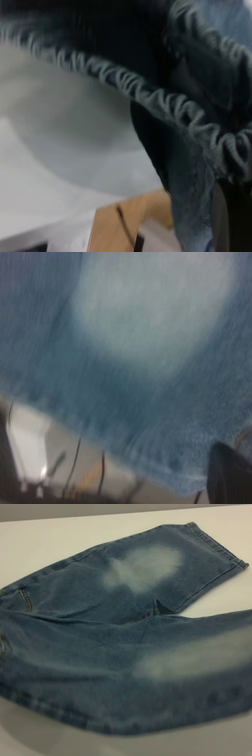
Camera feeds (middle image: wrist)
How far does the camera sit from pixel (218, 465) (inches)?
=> Pixel (218, 465) sits about 4.4 in away.
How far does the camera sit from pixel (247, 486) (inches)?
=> Pixel (247, 486) sits about 3.7 in away.
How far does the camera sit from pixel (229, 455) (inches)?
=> Pixel (229, 455) sits about 4.5 in away.
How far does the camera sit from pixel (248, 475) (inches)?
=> Pixel (248, 475) sits about 3.9 in away.
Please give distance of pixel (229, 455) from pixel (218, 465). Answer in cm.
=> About 0.6 cm.
